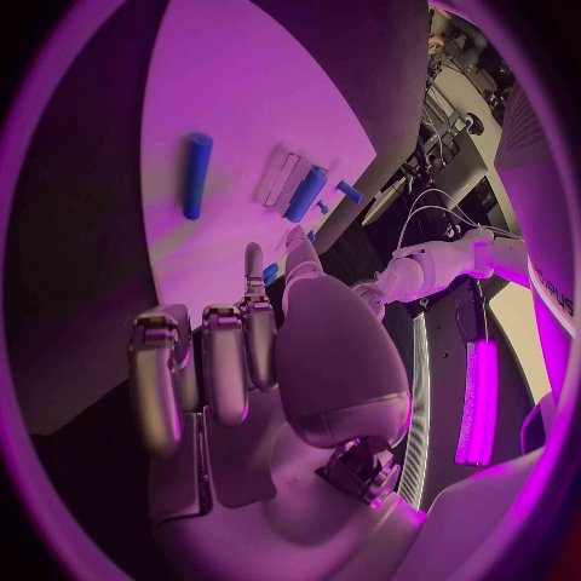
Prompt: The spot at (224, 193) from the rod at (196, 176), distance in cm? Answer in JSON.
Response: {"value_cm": 5}

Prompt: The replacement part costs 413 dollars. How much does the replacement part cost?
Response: The replacement part costs 413 dollars.

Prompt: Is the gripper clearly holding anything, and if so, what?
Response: Nothing clearly held.

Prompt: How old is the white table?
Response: Can't tell from the photo.

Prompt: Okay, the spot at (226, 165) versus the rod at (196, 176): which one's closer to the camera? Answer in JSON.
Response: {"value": "rod at (196, 176)"}

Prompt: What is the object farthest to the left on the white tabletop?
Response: It is a blue cylinder.

